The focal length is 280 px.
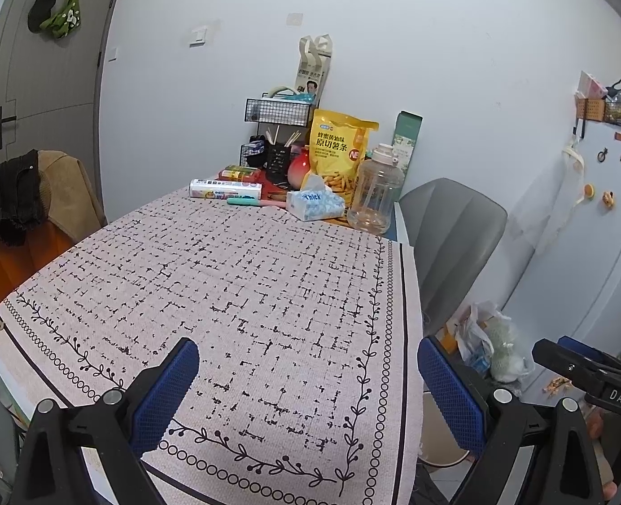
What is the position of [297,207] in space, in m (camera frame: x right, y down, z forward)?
(-0.032, -0.113, 0.691)

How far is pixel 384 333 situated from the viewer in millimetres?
397

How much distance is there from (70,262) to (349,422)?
0.542 metres

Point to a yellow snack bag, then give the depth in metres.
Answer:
(337, 150), 0.805 metres

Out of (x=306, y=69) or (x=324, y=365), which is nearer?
(x=324, y=365)

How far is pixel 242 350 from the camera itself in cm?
32.3

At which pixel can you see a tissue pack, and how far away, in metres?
(316, 204), 0.687 metres

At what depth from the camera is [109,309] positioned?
0.318 metres

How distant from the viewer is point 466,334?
3.404 feet

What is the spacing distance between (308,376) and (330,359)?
0.041 metres

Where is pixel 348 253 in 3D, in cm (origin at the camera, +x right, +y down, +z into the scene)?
(8.2, 0.2, 59.2)

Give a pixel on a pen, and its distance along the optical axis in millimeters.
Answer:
(253, 202), 715 millimeters

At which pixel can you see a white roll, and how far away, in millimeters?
(225, 189), 706 millimeters

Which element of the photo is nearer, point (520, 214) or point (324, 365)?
point (324, 365)

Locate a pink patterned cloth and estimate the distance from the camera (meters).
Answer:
(235, 298), 0.404 meters

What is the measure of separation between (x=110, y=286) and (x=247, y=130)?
989mm

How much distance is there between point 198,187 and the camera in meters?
0.688

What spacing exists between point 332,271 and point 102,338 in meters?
0.408

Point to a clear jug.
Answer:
(375, 189)

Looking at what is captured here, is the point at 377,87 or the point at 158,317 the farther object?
the point at 377,87

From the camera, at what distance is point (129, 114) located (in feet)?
4.003

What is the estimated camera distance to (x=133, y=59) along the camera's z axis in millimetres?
1050

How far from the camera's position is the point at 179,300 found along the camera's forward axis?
0.373m
